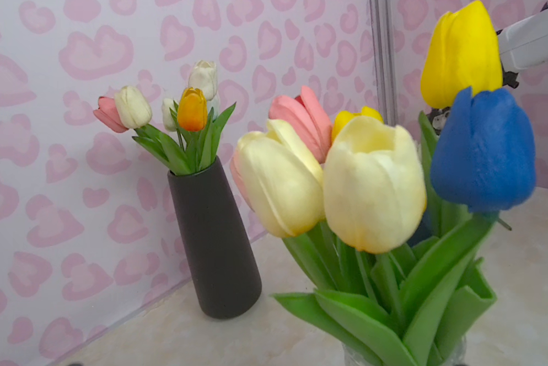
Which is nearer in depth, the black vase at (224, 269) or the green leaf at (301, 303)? the green leaf
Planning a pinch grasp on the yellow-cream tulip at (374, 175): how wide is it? 3.5 cm
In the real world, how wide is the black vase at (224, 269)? 8.5 cm
